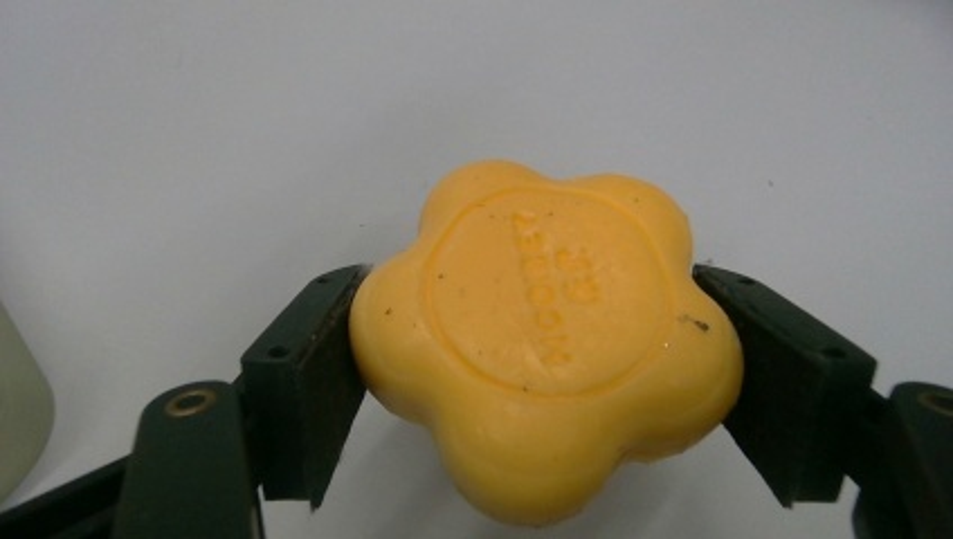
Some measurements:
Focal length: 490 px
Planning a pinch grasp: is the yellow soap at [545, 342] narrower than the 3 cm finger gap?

Nope.

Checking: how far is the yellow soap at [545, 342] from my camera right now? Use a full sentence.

From the viewpoint of this photo, the yellow soap at [545, 342] is 6.8 cm away.

